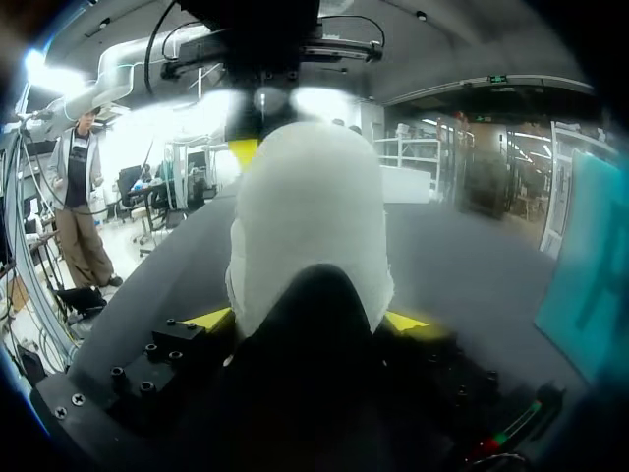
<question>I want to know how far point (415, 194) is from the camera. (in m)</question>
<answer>0.55</answer>
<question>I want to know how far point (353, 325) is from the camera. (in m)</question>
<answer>0.07</answer>
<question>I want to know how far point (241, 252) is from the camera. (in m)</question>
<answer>0.08</answer>
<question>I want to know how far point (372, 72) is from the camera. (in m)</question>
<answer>3.56</answer>
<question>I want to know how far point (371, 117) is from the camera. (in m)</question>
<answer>4.47</answer>
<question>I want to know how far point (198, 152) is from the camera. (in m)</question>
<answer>3.30</answer>
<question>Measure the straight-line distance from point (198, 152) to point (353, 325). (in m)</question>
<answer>4.19</answer>
